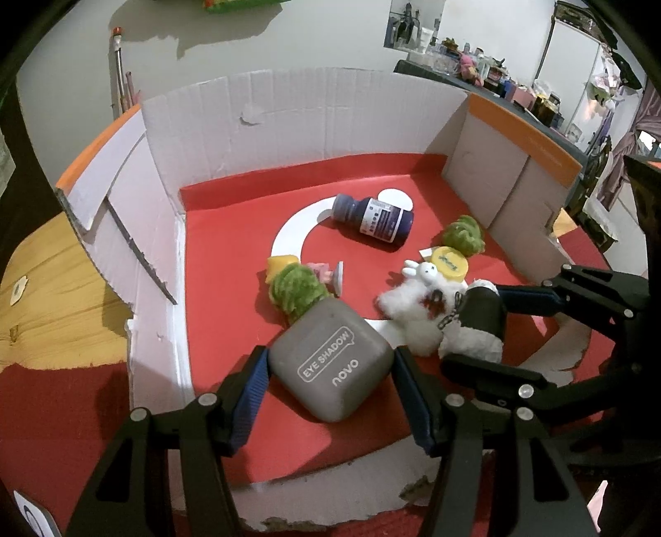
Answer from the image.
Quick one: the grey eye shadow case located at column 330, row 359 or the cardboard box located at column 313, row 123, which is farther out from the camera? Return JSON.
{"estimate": "cardboard box"}

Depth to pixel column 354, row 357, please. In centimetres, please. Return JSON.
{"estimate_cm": 11}

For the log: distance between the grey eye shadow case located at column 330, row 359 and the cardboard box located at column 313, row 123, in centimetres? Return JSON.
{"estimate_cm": 17}

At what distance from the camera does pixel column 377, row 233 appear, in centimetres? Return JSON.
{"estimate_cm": 17}

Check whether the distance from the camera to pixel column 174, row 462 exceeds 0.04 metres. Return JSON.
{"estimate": true}

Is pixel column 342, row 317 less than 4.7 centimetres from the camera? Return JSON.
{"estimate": false}

